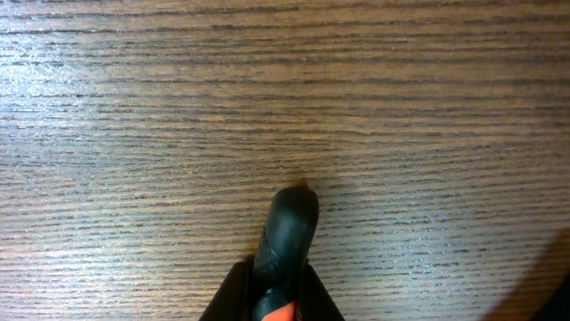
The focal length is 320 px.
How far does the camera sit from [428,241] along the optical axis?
9.5 centimetres

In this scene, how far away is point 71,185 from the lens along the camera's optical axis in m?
0.088

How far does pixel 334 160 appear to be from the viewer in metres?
0.087

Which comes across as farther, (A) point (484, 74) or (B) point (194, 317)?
(B) point (194, 317)

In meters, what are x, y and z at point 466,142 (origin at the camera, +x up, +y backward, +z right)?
(0.005, -0.086, 0.047)

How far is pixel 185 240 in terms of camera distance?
0.094 m

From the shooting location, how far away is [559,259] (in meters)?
0.098

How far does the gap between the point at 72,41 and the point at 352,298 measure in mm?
106

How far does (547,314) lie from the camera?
0.104 meters

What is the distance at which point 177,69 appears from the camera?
79mm

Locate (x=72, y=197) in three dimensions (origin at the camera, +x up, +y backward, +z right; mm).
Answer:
(-11, -89, -61)

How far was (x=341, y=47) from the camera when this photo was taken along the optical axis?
0.078 m

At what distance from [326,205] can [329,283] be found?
0.027 m

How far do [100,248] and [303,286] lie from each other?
0.206ft

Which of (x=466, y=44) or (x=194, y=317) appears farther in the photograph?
(x=194, y=317)

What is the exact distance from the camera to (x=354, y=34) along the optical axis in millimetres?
77

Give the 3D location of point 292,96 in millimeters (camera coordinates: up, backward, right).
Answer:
(16, -81, 2)

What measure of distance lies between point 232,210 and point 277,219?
0.016 metres

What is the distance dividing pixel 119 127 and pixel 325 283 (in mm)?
75

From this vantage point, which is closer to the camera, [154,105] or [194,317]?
[154,105]

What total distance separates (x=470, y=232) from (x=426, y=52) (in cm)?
5.3
